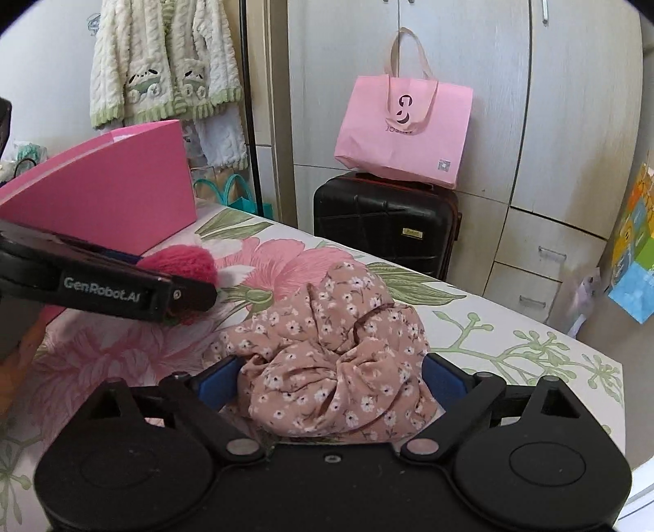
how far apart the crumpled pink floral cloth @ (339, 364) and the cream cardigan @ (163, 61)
43.1 in
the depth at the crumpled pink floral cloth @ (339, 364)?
4.8 in
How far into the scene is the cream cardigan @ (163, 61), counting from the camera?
26.2 in
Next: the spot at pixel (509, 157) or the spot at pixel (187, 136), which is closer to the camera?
The spot at pixel (509, 157)
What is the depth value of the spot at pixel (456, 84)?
23.8 in
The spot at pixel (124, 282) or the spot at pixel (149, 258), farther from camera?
The spot at pixel (149, 258)
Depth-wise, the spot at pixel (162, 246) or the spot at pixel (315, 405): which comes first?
The spot at pixel (315, 405)
